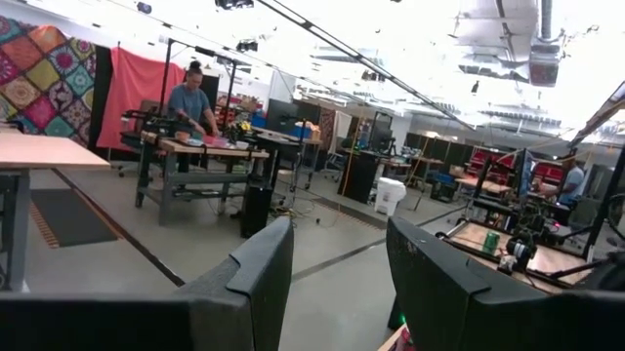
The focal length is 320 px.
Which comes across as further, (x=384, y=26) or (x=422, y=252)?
(x=384, y=26)

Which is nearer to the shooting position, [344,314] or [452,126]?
[344,314]

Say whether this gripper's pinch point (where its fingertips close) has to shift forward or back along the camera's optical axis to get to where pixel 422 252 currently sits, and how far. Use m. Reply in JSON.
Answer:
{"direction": "back", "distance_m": 0.031}

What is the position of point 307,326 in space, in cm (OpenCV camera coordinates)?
(-5.1, 102.9, 218.7)

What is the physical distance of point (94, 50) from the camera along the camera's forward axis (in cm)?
429.7

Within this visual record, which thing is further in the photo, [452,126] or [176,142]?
[452,126]

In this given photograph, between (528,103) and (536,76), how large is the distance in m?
0.959

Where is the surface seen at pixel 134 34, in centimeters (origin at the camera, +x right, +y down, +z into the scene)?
(-277.6, -221.4, 482.5)

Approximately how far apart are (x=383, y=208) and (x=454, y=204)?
180.7cm

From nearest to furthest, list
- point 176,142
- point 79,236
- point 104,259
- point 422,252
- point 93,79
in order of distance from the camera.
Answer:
point 422,252 < point 104,259 < point 79,236 < point 176,142 < point 93,79

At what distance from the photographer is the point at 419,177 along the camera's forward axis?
6054 mm

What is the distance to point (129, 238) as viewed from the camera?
2.846 meters

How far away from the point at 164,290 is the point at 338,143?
4350 mm

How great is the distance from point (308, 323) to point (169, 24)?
4.747 meters

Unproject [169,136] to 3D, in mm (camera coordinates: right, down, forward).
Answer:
(-1628, -473, 3538)

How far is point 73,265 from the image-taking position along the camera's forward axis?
7.391ft

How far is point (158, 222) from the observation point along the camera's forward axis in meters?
3.323

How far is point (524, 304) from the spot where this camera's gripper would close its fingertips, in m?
0.065

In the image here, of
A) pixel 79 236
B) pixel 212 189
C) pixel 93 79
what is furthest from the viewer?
pixel 93 79

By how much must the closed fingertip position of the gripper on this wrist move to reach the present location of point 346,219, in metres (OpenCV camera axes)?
(0.474, 0.619, 4.729)

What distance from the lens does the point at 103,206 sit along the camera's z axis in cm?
339.3

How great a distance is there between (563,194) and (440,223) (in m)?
1.976

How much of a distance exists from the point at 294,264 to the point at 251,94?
3599 mm

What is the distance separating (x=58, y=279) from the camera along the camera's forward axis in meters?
2.072

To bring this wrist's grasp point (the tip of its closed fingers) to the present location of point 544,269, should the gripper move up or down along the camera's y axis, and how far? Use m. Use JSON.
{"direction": "down", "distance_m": 0.443}

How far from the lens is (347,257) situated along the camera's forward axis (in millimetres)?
3485

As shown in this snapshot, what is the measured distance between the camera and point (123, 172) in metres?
4.773
